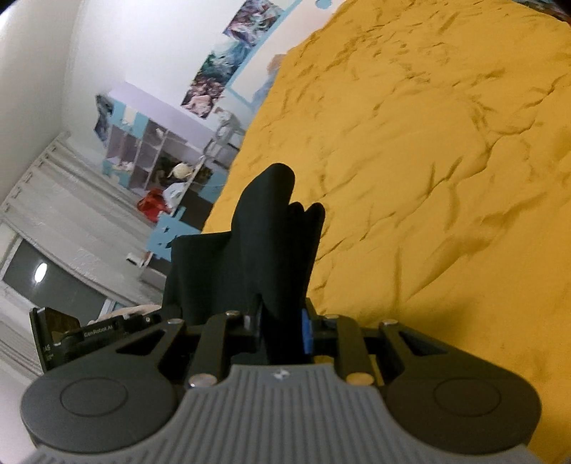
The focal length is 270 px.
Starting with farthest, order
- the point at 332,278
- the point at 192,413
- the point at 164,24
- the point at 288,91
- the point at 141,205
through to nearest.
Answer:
the point at 141,205, the point at 164,24, the point at 288,91, the point at 332,278, the point at 192,413

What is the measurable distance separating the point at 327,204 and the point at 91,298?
112.32 inches

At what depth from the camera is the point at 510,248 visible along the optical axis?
0.174 meters

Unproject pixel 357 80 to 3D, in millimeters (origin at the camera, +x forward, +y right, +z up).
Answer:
(733, 244, 516)

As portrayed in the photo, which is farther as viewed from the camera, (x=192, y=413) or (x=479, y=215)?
(x=479, y=215)

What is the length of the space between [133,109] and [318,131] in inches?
77.90

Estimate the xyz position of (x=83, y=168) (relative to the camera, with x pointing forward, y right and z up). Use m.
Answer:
(2.529, -2.435, 0.877)

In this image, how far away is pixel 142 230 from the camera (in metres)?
2.817

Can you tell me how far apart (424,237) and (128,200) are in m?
3.276

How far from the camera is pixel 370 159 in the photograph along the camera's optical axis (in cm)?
46.3

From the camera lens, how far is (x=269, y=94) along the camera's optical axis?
138.8 centimetres

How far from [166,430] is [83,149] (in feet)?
12.385

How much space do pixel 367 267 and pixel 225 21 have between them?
2.049m

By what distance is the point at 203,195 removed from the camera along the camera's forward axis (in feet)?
8.177

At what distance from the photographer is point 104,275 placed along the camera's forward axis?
2348 millimetres

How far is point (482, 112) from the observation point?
0.869 ft

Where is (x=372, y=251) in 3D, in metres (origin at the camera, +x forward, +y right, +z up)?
(0.352, 0.122, -0.016)

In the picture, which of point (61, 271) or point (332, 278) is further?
point (61, 271)

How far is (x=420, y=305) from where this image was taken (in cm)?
23.6

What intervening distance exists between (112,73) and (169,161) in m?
1.236

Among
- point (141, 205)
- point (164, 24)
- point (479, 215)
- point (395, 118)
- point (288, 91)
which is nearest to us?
point (479, 215)

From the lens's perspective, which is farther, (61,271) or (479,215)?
(61,271)

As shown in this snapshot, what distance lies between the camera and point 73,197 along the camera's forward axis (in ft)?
7.755
